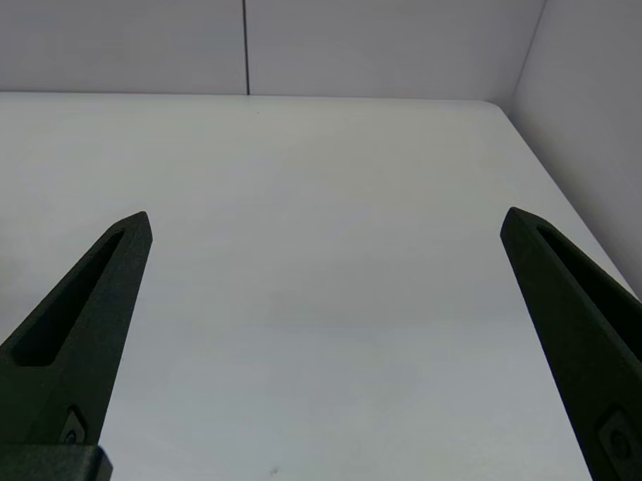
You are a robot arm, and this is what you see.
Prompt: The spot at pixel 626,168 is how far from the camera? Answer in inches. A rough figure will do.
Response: 18 inches

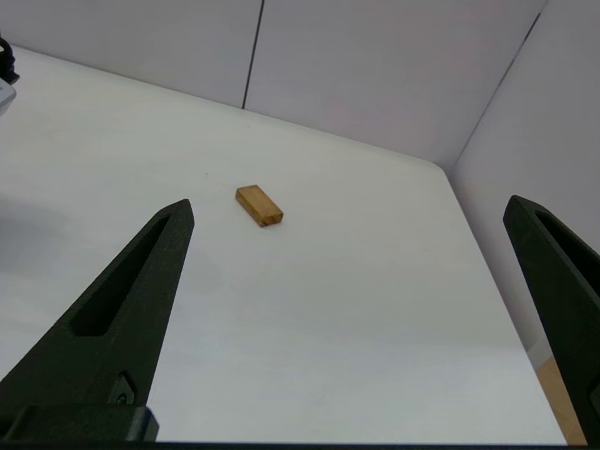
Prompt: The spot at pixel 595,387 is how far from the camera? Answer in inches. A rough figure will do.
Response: 3 inches

